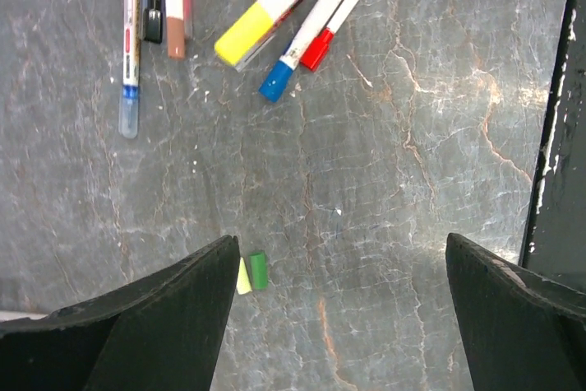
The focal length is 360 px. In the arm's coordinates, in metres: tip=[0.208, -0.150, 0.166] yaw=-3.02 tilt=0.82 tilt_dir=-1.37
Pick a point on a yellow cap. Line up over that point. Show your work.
Yellow cap: at (254, 24)
Where the gripper would land: (358, 207)
Gap right in the picture ≈ -0.043 m
Gap up in the picture ≈ 0.100 m
Picture right, in the arm's axes = (cos(yaw), sin(yaw)) = (cos(-3.02), sin(-3.02)) = (-0.993, -0.121)
Picture up, in the arm's axes = (-sin(yaw), cos(yaw)) = (0.121, -0.993)
Move = gap right × picture right + gap up × picture up = -0.043 × (-0.993, -0.121) + 0.100 × (0.121, -0.993) = (0.055, -0.094) m
New position = tip + move = (0.208, -0.150) + (0.055, -0.094) = (0.263, -0.244) m
Length of the move = √(0.055² + (-0.094)²) = 0.109 m
Lined up before moving (within 0.02 m)? 0.109 ≥ 0.02, so no
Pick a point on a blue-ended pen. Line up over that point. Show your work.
Blue-ended pen: at (274, 86)
Where the gripper would land: (358, 207)
Gap right in the picture ≈ -0.067 m
Gap up in the picture ≈ 0.100 m
Picture right, in the arm's axes = (cos(yaw), sin(yaw)) = (cos(-3.02), sin(-3.02)) = (-0.993, -0.121)
Picture up, in the arm's axes = (-sin(yaw), cos(yaw)) = (0.121, -0.993)
Move = gap right × picture right + gap up × picture up = -0.067 × (-0.993, -0.121) + 0.100 × (0.121, -0.993) = (0.079, -0.091) m
New position = tip + move = (0.208, -0.150) + (0.079, -0.091) = (0.287, -0.241) m
Length of the move = √(0.079² + (-0.091)²) = 0.121 m
Lined up before moving (within 0.02 m)? 0.121 ≥ 0.02, so no
